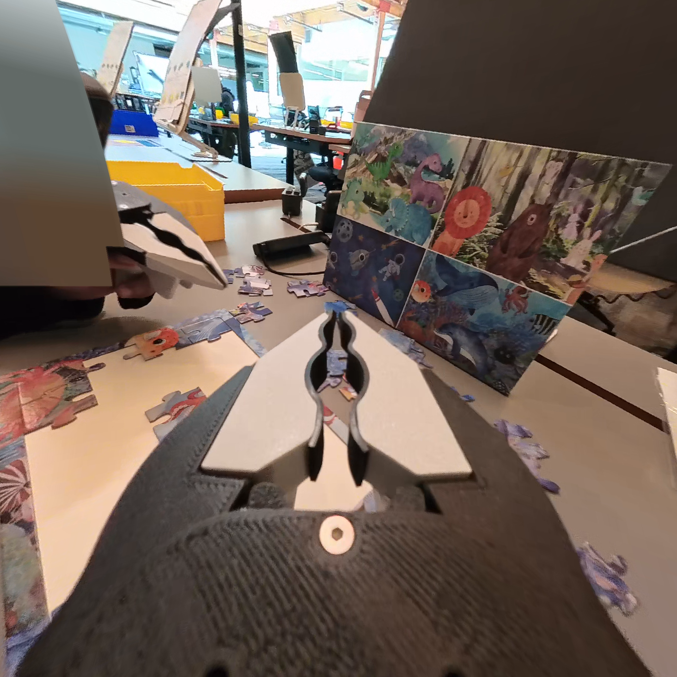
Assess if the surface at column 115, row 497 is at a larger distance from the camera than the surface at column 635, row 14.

No

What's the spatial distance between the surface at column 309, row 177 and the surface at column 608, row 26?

131.8 inches

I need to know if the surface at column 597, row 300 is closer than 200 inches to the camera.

Yes

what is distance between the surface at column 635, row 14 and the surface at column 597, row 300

104.8 inches

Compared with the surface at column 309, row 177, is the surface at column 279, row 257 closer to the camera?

Yes

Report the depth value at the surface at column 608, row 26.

9.6 inches

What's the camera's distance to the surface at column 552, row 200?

9.6 inches

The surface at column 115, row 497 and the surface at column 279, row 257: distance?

16.8 inches

